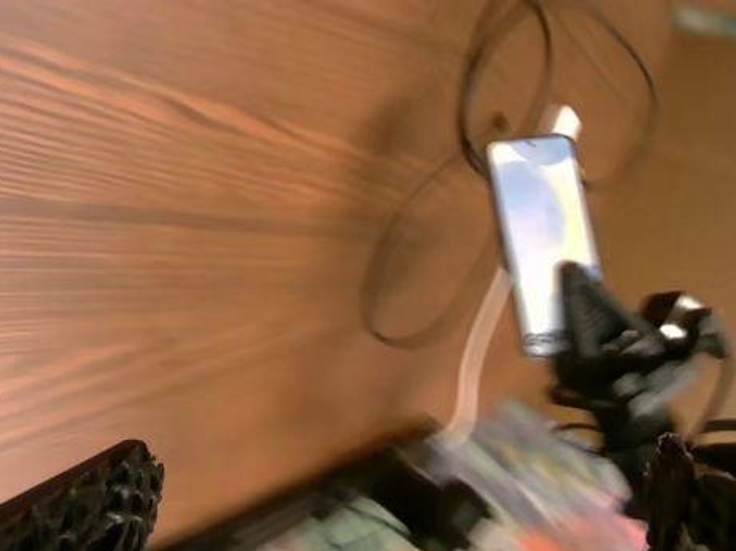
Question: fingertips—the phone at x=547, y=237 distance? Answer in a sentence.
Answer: The phone at x=547, y=237 lies roughly 12.0 in from the fingertips.

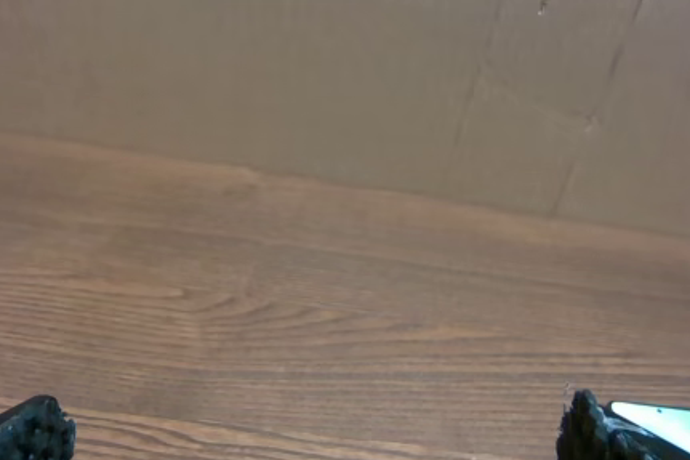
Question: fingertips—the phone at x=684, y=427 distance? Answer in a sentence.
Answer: The phone at x=684, y=427 lies roughly 14.2 in from the fingertips.

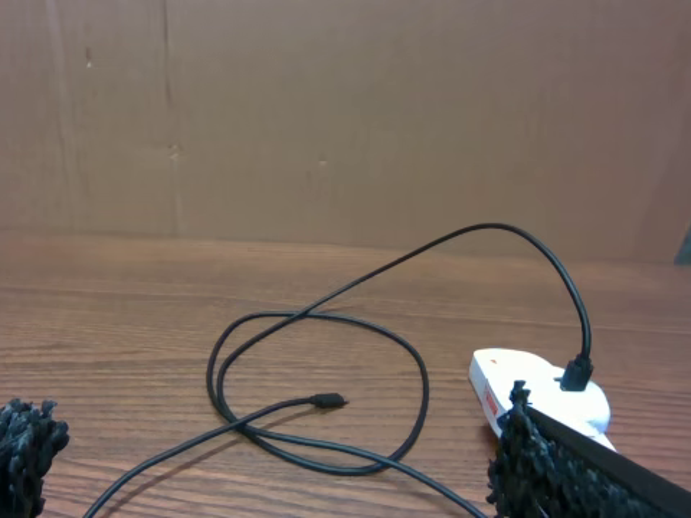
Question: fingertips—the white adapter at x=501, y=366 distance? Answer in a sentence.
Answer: The white adapter at x=501, y=366 lies roughly 12.4 in from the fingertips.

